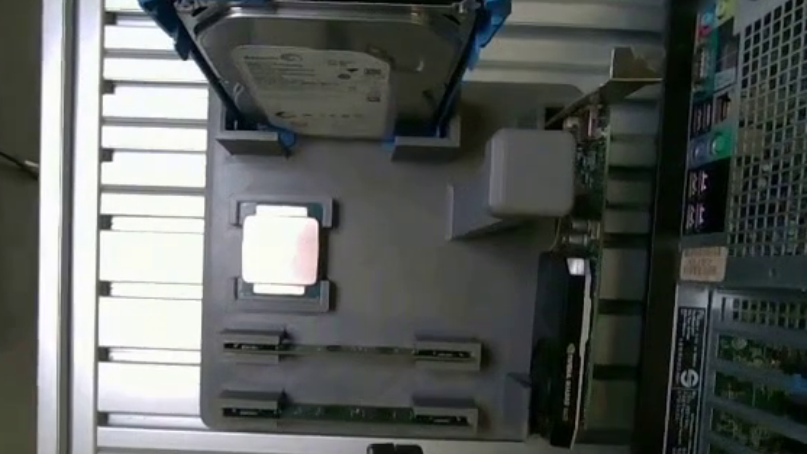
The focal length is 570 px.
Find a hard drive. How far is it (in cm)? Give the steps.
Pixel: (360, 47)
Opposite edges: (177, 39), (481, 45)
Size in the image = √((481 − 177)² + (45 − 39)²) = 304 px
Real size ≈ 10.9 cm
Distance = focal length × real size / size in the image = 570 × 10.9 / 304 = 20.4 cm
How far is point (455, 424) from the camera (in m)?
0.313
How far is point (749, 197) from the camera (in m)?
0.261
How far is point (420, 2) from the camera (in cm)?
18.0
